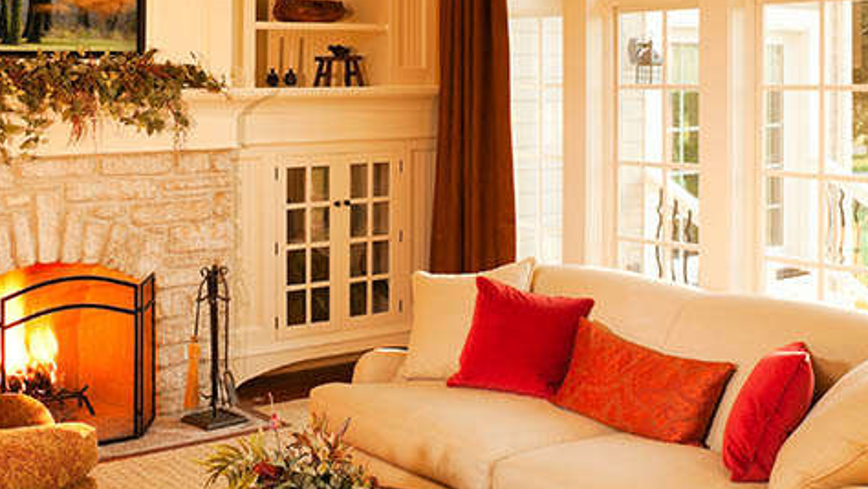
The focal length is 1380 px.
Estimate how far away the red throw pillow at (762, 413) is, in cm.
372.7
